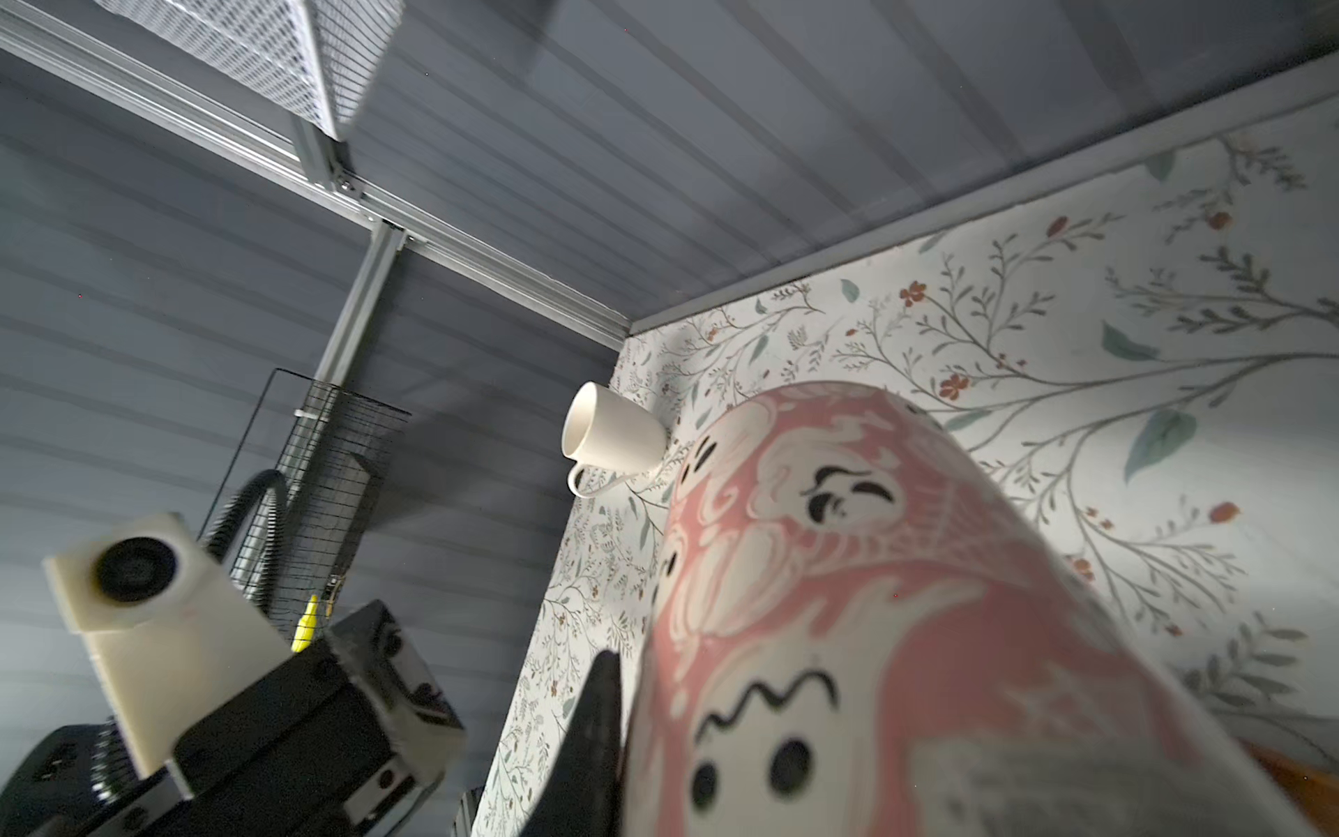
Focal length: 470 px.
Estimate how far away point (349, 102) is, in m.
0.273
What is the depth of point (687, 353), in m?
0.569
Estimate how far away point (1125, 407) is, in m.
0.206
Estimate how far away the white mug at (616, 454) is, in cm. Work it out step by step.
Real size ≈ 10.9 cm
Edges: (563, 426), (646, 471)
Size in the image = √((646 − 563)² + (471 − 426)²) = 94 px
Distance from the camera = focal length × real size ÷ size in the image = 470 × 10.9 ÷ 94 = 54.5 cm
